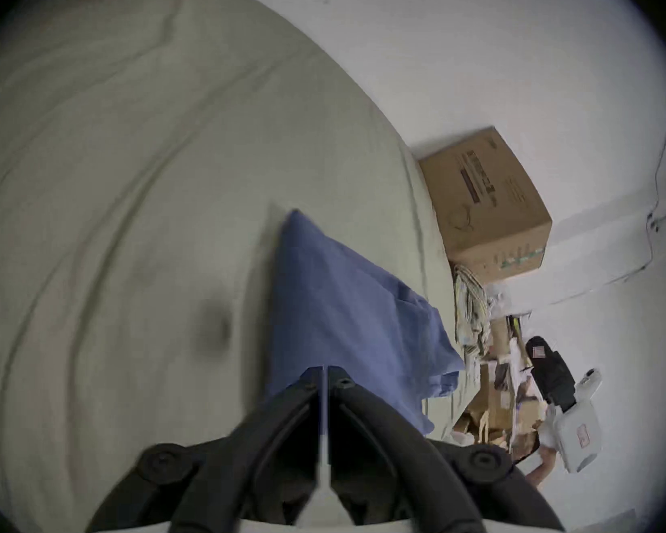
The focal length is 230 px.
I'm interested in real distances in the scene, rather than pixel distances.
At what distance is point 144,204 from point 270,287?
11.0 cm

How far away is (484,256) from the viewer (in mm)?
880

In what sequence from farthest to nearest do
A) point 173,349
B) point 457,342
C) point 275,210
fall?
point 457,342 > point 275,210 > point 173,349

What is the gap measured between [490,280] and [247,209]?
53.57 inches

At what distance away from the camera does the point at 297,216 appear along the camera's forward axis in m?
0.209

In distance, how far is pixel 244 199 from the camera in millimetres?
176

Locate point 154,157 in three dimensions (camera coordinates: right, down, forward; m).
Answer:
(-0.125, -0.079, 0.118)

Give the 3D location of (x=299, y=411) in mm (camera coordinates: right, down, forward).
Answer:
(-12, 52, 71)

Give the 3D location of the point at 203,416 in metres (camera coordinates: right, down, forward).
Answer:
(-0.076, 0.088, 0.102)

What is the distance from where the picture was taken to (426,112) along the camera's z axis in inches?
34.12

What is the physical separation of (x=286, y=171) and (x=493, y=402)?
1965mm

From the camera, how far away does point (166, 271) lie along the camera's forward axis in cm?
11.4

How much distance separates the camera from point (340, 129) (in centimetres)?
38.8

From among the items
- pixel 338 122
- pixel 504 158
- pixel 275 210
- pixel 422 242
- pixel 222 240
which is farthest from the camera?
pixel 504 158

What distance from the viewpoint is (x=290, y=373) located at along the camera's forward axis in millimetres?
151

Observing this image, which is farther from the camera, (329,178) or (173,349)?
(329,178)

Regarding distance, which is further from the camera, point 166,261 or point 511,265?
point 511,265

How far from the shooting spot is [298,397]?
0.078 meters

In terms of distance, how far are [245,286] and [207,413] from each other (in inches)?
3.55

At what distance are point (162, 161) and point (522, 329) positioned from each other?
131.09 inches

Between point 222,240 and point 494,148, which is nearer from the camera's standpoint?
point 222,240

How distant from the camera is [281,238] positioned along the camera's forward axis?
0.647 ft

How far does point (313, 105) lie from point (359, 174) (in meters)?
0.149
